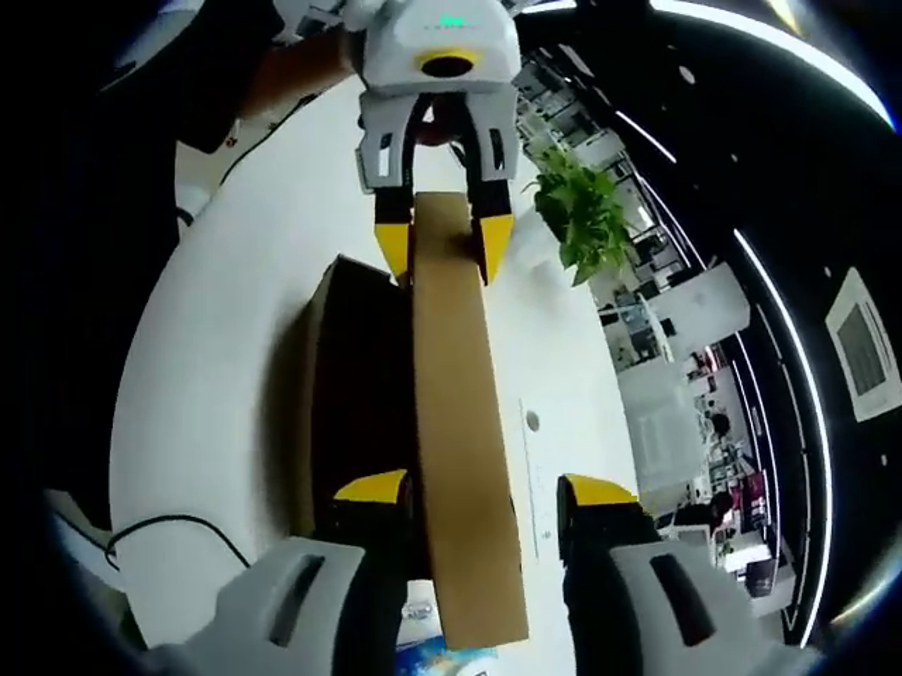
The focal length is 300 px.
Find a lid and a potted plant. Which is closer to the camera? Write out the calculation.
Lid: pixel (458, 423), depth ~ 13.4 cm
Potted plant: pixel (585, 211), depth ~ 59.1 cm
Comparison: 13.4 < 59.1
Closer to the camera: lid
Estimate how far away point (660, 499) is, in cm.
219.5
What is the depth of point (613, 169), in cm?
503.0
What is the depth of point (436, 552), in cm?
10.3
